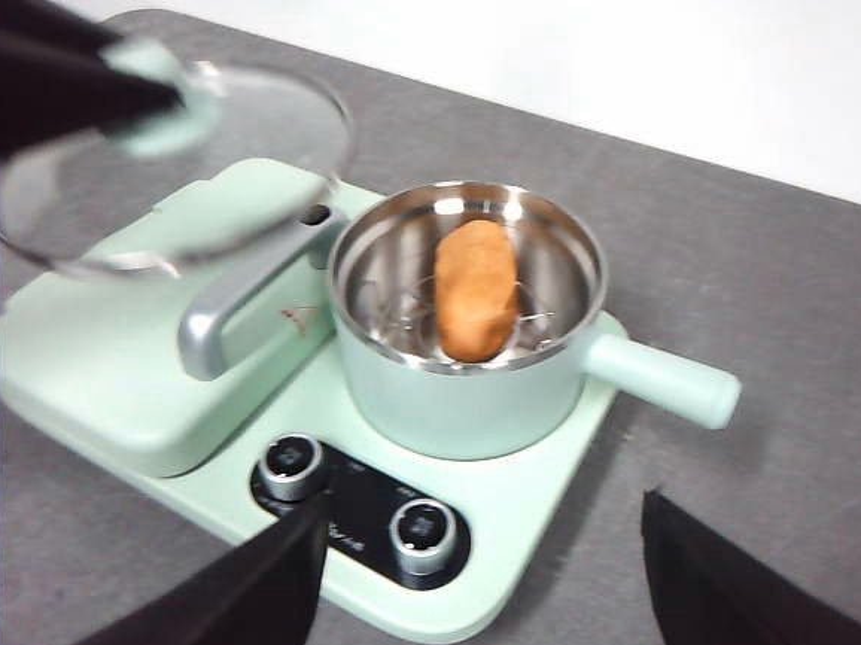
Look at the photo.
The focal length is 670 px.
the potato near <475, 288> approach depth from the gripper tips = 255 millimeters
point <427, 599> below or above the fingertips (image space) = below
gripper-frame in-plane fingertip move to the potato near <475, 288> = 5 millimeters to the left, then 27 millimeters down
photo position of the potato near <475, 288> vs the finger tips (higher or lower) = higher
